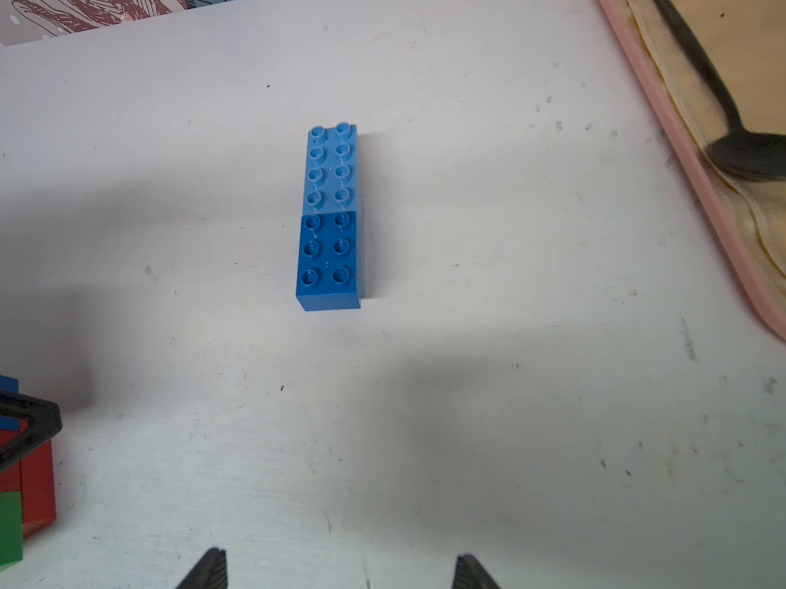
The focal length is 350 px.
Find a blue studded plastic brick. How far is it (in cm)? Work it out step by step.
Position in the image: (331, 153)
Endpoints: (305, 169), (357, 167)
Apparent size = √((357 − 305)² + (169 − 167)²) = 52 px
Physical size ≈ 2.9 cm
Depth = focal length × physical size ÷ apparent size = 350 × 2.9 ÷ 52 = 19.5 cm
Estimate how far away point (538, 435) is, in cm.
16.4
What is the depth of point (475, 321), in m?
0.183
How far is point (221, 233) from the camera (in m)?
0.225
